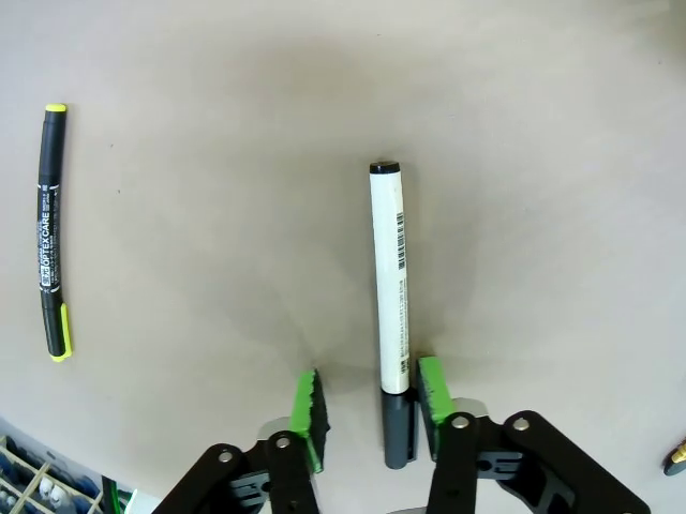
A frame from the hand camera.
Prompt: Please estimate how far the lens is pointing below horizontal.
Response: 67 deg

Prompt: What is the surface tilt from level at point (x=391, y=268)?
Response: 7 deg

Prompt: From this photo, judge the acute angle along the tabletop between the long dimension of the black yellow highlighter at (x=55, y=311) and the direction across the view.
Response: 75 deg

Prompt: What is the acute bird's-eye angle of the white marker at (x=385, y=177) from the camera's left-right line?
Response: 83 deg

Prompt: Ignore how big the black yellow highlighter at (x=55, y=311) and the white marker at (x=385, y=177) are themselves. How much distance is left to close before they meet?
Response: 12.3cm

